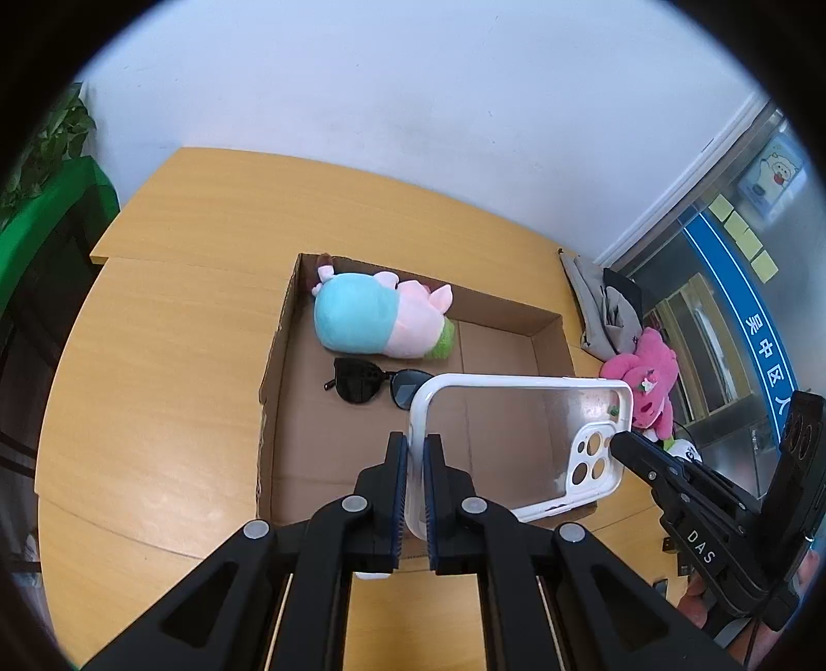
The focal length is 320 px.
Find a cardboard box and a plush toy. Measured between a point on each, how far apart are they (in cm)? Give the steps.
Cardboard box: pixel (316, 438), depth ≈ 35.1 cm
Plush toy: pixel (362, 313), depth ≈ 35.3 cm
Difference across the image ≈ 15.5 cm
Depth difference = 35.3 - 35.1 = 0.2 cm
Distance = √(difference across the image² + depth difference²) = √(15.5² + 0.2²) = 15.5 cm
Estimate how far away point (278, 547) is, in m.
0.060
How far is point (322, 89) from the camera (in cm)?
46.1
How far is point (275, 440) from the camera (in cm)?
33.0
